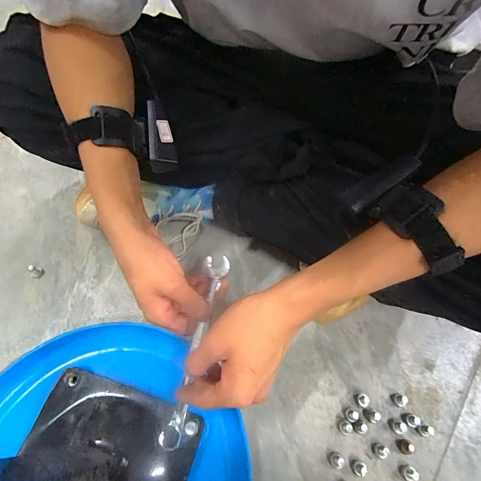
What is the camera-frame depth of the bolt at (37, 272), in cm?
38.9
